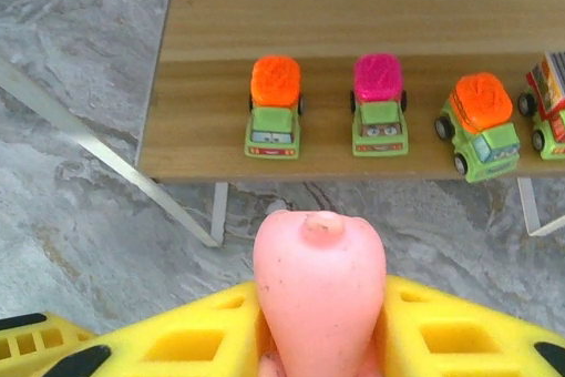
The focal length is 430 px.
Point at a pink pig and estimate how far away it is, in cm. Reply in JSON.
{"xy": [318, 284], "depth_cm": 7.5}
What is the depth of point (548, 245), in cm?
37.5
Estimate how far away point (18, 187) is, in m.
0.42
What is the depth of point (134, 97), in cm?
45.7
